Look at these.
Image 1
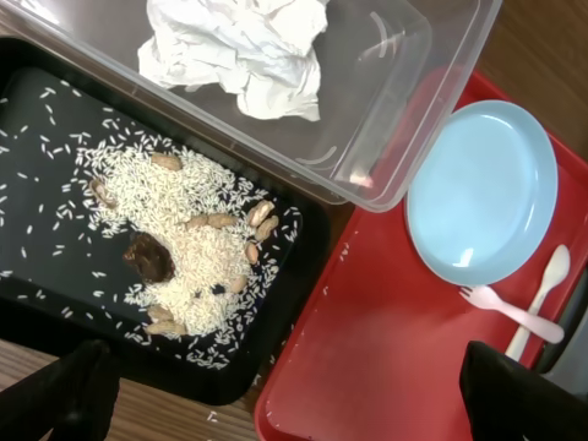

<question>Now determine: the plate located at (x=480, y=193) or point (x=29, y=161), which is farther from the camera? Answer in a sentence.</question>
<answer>Ranking the plate located at (x=480, y=193) and point (x=29, y=161) by depth, the farther comes out as the plate located at (x=480, y=193).</answer>
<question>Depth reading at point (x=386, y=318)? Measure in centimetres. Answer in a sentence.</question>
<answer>Point (x=386, y=318) appears at a camera distance of 40.5 cm.</answer>
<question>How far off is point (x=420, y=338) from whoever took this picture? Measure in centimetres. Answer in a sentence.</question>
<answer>From where the picture was taken, point (x=420, y=338) is about 42.4 cm away.</answer>
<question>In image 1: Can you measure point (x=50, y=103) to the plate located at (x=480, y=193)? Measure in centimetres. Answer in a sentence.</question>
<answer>From point (x=50, y=103) to the plate located at (x=480, y=193) it is 39.7 cm.</answer>
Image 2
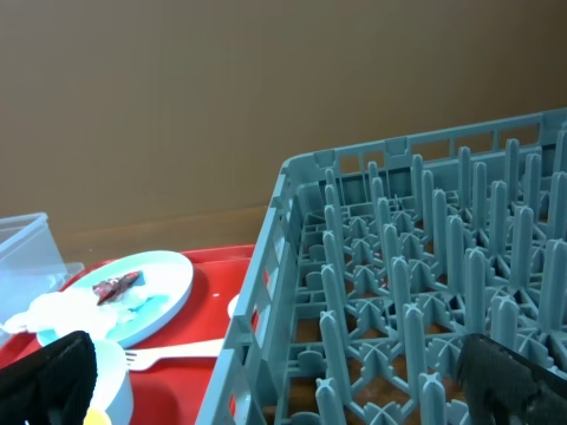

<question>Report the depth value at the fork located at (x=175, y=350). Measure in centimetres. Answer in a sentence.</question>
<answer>From where the picture was taken, the fork located at (x=175, y=350) is about 35.8 cm away.</answer>
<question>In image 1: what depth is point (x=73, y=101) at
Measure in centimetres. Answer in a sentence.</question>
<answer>The camera sees point (x=73, y=101) at a depth of 28.8 cm.</answer>
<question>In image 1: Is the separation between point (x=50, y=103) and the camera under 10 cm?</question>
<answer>no</answer>
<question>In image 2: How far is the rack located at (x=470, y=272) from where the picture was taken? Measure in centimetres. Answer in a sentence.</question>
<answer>The estimated depth of the rack located at (x=470, y=272) from the camera is 27.4 cm.</answer>
